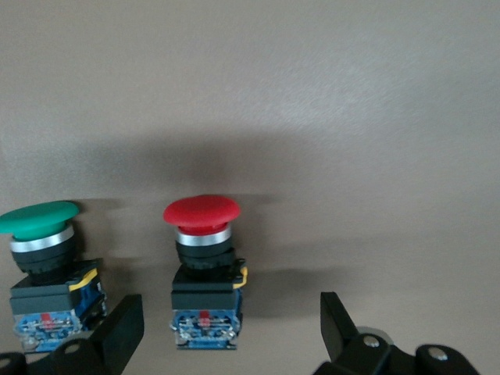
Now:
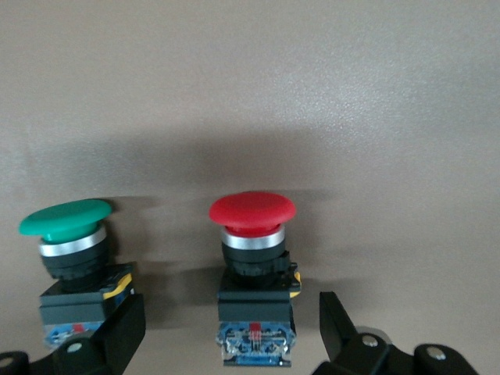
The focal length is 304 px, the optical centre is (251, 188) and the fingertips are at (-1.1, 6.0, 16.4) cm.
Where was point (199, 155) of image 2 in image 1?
[160, 162]
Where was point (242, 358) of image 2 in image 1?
[193, 342]
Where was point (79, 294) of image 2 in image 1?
[46, 287]
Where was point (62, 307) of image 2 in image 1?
[31, 298]
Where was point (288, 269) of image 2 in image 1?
[234, 263]
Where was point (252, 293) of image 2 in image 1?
[202, 285]
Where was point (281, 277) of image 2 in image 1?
[229, 271]
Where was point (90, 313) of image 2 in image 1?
[56, 304]
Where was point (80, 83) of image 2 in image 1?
[52, 95]
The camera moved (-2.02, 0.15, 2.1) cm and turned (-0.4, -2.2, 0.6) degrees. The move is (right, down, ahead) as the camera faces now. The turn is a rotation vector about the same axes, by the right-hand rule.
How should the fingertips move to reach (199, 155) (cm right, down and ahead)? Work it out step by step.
Same point in image 1: (160, 162)
Lens distortion: small
Corrected for the turn = (160, 162) rotated by (0.4, 2.2, -0.6) degrees = (172, 161)
Shift in x = 172 - 199 = -27 px
Pixels from centre = 172 - 251 = -79 px
Depth = (focal length * move right - pixels from centre * move ahead) / shift = (304 * (-2.02) - (-79) * 2.1) / (-27) = (-614.08 - (-165.9)) / (-27) = -448.18 / (-27) = 16.6 cm
Right of the camera = (x - centre x) * depth / focal length = (199 - 251) * 16.6 / 304 = -2.8 cm
Down from the camera = (y - centre y) * depth / focal length = (155 - 188) * 16.6 / 304 = -1.8 cm
From the fingertips = (right, down, depth) - fingertips = (-2.8, -1.8, 16.6) - (-1.1, 6.0, 16.4) = (-1.7, -7.8, 0.2) cm
Would the fingertips close on that exact spot? no
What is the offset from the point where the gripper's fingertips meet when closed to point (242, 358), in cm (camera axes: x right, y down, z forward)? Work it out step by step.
Same point in image 1: (193, 342)
Lens distortion: small
Corrected for the turn = (193, 342) rotated by (0.4, 2.2, -0.6) degrees = (207, 339)
Shift in x = 207 - 242 = -35 px
Pixels from centre = 207 - 251 = -44 px
Depth = (focal length * move right - pixels from centre * move ahead) / shift = (304 * (-2.02) - (-44) * 2.1) / (-35) = (-614.08 - (-92.4)) / (-35) = -521.68 / (-35) = 14.9 cm
Right of the camera = (x - centre x) * depth / focal length = (242 - 251) * 14.9 / 304 = -0.4 cm
Down from the camera = (y - centre y) * depth / focal length = (358 - 188) * 14.9 / 304 = 8.3 cm
From the fingertips = (right, down, depth) - fingertips = (-0.4, 8.3, 14.9) - (-1.1, 6.0, 16.4) = (0.7, 2.3, -1.5) cm
Would the fingertips close on that exact spot? no
